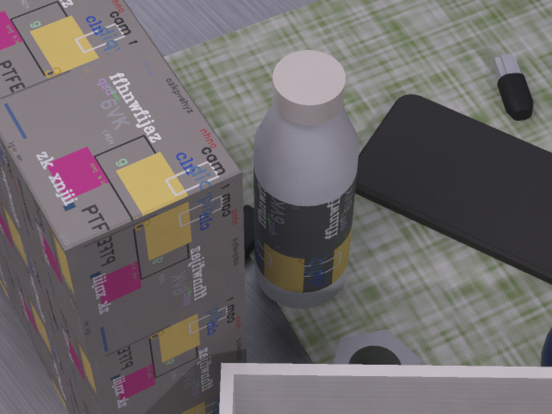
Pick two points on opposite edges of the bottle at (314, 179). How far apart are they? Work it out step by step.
Real size ≈ 4.5 cm
Edge pixels: (254, 179), (355, 179)
Size in pixels = 355 - 254 = 101 px
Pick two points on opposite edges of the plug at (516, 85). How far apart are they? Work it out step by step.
Real size ≈ 1.5 cm
Edge pixels: (499, 91), (526, 82)
Size in pixels = sqrt((526 - 499)^2 + (91 - 82)^2) = 28 px
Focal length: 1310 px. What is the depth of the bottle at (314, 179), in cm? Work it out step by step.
Depth = focal length * real size / size in pixels = 1310 * 4.5 / 101 = 58.4 cm
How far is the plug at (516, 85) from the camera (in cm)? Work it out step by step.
Depth = focal length * real size / size in pixels = 1310 * 1.5 / 28 = 70.2 cm
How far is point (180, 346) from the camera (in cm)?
48.4
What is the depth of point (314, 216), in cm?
57.9
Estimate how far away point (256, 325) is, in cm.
63.9
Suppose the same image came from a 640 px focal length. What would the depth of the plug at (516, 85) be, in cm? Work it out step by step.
Depth = focal length * real size / size in pixels = 640 * 1.5 / 28 = 34.3 cm
